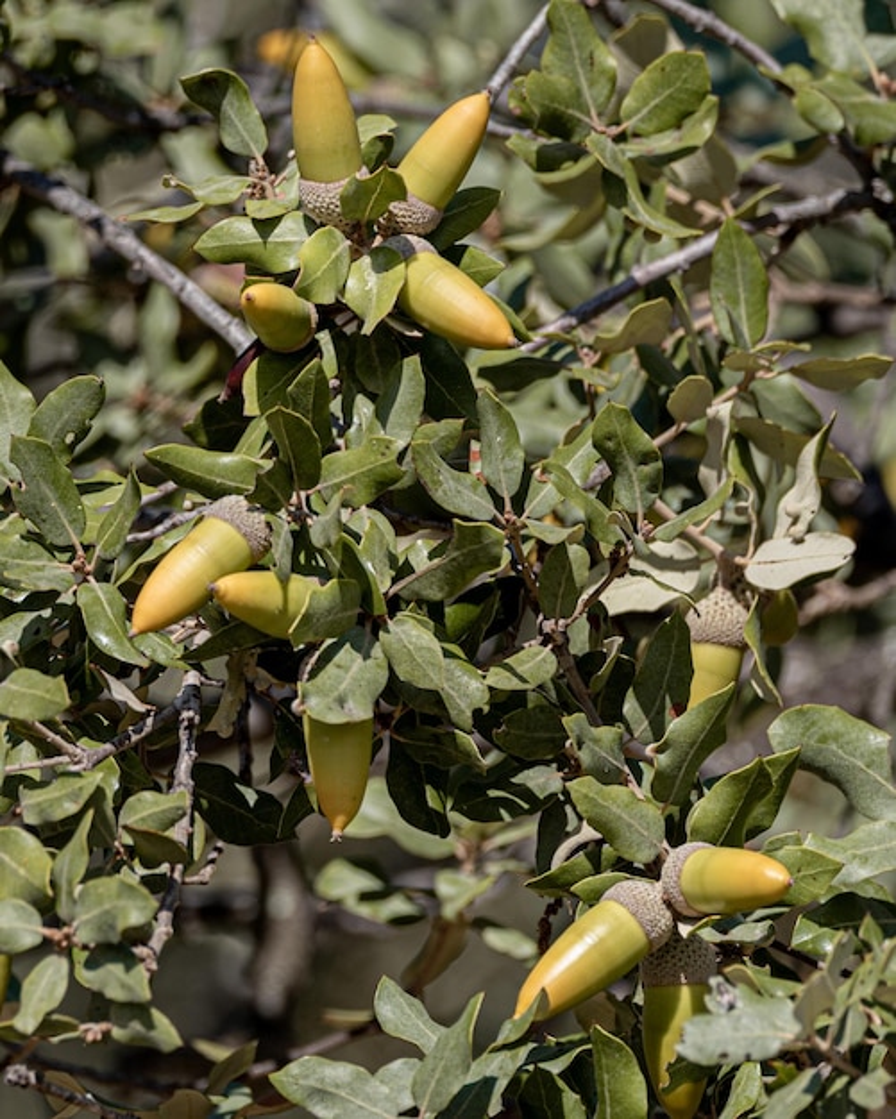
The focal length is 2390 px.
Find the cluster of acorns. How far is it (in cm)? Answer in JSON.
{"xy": [396, 226], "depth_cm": 37.9}
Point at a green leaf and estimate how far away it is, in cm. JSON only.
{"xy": [333, 1089], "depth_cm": 35.7}
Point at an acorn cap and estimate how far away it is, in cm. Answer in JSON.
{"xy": [678, 962], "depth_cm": 35.3}
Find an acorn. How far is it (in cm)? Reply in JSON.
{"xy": [322, 134], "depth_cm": 37.0}
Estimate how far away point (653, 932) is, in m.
0.35
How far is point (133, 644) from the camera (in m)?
0.36
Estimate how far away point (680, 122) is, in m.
0.45
